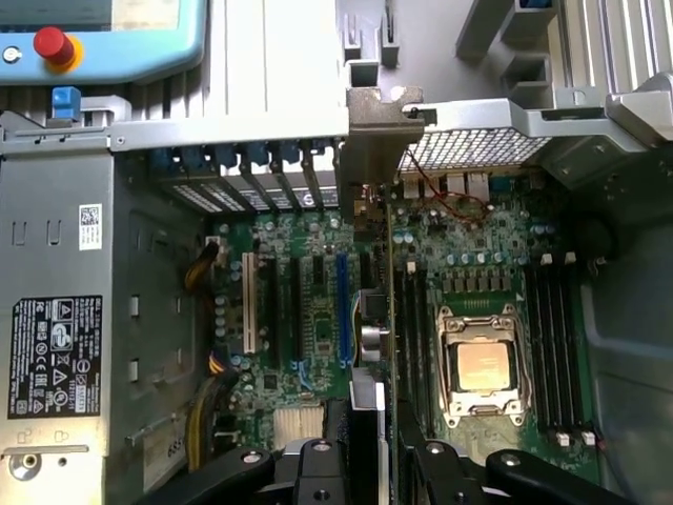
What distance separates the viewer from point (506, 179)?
362 millimetres

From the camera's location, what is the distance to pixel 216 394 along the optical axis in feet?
0.947

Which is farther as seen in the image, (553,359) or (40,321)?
(553,359)

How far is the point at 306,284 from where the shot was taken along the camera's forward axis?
370 millimetres

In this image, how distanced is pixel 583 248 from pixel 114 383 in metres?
0.361

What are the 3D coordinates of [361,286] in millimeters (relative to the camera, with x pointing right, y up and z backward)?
(23, -26, -366)

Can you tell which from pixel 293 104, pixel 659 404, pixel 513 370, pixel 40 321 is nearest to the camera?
pixel 40 321

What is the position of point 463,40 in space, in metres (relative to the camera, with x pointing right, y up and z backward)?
(0.118, 0.201, -0.381)

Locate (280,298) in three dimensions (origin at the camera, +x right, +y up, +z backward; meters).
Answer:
(-0.049, -0.036, -0.366)

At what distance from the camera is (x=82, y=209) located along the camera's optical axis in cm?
23.1

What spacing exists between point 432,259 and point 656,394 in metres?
0.182

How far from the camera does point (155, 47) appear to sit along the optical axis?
1.249 ft

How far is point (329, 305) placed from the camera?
367 millimetres

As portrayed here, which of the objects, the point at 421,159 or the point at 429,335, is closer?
the point at 421,159

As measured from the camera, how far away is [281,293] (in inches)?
14.52

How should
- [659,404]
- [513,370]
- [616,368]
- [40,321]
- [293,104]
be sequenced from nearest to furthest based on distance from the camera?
[40,321] < [659,404] < [616,368] < [513,370] < [293,104]

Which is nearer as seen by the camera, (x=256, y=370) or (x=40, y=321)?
(x=40, y=321)

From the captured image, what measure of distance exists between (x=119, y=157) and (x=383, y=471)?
0.724 feet

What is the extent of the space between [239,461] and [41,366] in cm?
19.1

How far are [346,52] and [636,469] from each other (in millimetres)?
415

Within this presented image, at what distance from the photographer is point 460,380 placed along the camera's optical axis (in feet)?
1.145

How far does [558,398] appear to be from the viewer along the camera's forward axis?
1.144 ft

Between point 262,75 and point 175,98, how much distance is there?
0.091 m
